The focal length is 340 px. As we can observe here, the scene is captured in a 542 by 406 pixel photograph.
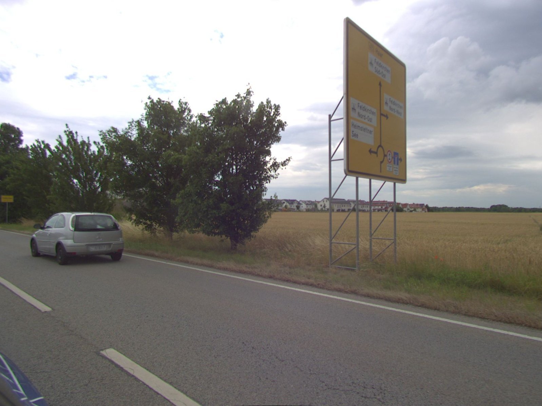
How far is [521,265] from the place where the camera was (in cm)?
875

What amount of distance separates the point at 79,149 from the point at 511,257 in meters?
22.0

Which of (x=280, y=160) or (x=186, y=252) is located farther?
(x=280, y=160)

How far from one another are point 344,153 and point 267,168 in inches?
228

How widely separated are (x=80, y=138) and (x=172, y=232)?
37.2 feet

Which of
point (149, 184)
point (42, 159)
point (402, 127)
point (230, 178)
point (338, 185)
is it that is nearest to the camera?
point (338, 185)

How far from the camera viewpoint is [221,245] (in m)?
14.8

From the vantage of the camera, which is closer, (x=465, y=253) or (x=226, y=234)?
(x=465, y=253)

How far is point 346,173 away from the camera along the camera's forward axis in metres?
8.12

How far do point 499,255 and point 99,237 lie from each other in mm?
10510

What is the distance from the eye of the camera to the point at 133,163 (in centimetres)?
1682

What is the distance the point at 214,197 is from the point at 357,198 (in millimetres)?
5438

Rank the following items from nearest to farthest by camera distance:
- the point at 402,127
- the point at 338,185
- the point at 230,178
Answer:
the point at 338,185 < the point at 402,127 < the point at 230,178

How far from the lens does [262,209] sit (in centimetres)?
1150

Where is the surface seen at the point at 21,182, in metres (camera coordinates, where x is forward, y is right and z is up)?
(27.91, -20.29, 1.63)

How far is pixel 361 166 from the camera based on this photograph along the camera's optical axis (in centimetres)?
796

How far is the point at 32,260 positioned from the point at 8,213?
104ft

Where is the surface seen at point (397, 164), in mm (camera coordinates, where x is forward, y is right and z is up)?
(9510, 3593, 1068)

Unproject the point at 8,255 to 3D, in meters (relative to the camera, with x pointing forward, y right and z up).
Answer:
(11.17, -8.55, -1.67)

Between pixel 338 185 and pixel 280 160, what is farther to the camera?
pixel 280 160

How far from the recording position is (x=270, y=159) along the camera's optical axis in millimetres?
13672

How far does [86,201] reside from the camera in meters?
21.8

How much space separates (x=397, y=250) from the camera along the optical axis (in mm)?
10974
